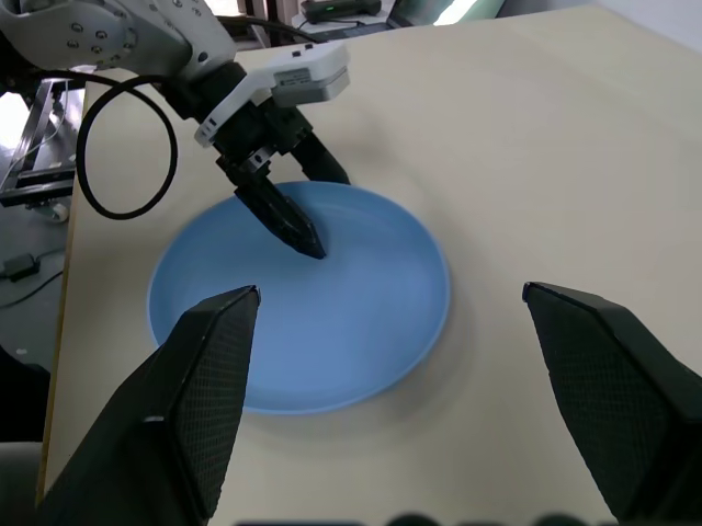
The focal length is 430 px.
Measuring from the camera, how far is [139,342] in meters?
0.276

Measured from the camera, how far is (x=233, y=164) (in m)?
0.285

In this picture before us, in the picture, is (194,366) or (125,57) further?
(125,57)

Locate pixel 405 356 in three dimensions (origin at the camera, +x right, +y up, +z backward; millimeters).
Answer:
(34, -52, -246)

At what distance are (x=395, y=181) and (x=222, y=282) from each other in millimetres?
169

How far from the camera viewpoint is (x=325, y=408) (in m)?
0.221

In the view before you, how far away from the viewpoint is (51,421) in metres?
0.243

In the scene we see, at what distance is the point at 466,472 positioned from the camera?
8.36 inches

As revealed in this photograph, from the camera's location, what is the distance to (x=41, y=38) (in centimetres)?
22.6

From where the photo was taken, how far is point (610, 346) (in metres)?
0.072

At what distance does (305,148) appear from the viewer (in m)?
0.337

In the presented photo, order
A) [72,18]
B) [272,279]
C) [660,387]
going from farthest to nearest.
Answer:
[272,279]
[72,18]
[660,387]

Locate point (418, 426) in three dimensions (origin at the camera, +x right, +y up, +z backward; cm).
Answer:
(3.8, -8.5, -22.6)

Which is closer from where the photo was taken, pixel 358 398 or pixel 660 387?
pixel 660 387

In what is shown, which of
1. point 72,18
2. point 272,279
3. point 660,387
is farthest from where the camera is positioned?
point 272,279

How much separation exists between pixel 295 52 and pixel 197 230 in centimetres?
13.3

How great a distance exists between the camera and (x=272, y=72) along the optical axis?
256 millimetres

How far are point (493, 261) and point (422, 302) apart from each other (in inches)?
2.79

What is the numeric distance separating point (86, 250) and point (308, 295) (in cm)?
18.1

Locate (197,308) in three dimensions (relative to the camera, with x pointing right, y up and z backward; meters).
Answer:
(-0.028, -0.008, -0.082)

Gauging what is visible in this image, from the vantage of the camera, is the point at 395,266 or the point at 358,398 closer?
the point at 358,398

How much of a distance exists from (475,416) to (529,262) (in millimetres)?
127

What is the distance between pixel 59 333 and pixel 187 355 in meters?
0.267
